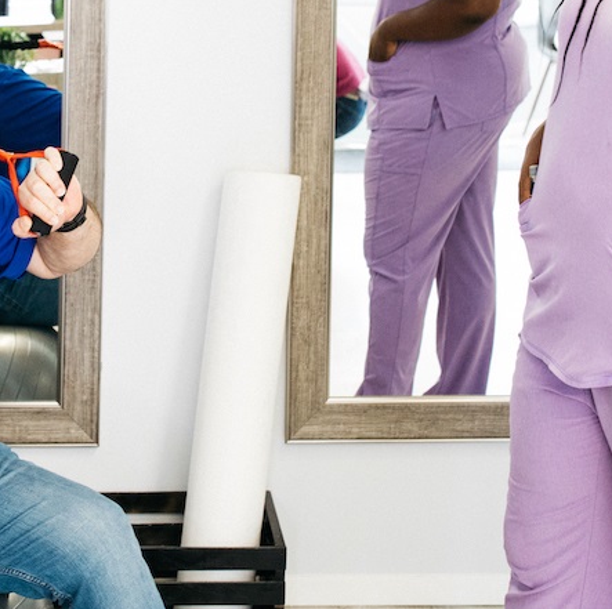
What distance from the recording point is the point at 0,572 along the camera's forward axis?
2.09m

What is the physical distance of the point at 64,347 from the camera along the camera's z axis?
9.28 feet

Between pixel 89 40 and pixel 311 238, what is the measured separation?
1.87 feet

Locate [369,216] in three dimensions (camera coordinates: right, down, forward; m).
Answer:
(0.12, -0.17, 2.85)

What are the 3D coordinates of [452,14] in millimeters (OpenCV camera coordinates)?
(277, -550, 2787)

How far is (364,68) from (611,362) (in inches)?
44.8

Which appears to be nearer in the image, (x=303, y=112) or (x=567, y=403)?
(x=567, y=403)

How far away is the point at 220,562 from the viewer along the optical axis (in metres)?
2.66

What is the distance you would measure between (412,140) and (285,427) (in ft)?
2.03

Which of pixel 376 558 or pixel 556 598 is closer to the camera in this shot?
pixel 556 598

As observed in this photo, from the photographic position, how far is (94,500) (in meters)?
2.17

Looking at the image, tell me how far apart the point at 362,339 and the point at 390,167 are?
341mm

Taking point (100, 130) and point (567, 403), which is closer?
point (567, 403)

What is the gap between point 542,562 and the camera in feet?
6.56

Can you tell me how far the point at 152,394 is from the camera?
9.44ft

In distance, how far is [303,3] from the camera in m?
2.75

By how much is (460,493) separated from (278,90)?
0.90 meters

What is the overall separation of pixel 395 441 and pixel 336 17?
848 millimetres

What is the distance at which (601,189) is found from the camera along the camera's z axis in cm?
178

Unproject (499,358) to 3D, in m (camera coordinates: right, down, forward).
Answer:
(0.38, 0.11, 2.95)

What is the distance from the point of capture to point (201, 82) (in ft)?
9.12
